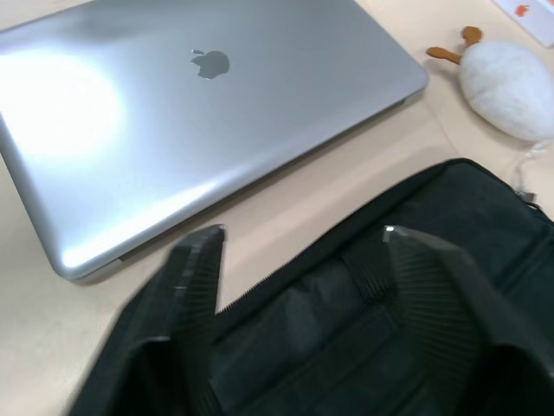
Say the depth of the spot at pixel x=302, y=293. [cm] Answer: It's about 19.9 centimetres away.
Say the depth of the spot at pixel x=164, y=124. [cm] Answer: It's about 23.9 centimetres away.
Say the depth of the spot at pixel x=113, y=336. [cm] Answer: It's about 6.5 centimetres away.
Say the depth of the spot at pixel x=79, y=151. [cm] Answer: It's about 22.7 centimetres away.
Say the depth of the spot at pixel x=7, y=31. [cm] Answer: It's about 26.7 centimetres away.
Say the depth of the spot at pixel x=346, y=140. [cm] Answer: It's about 27.7 centimetres away.
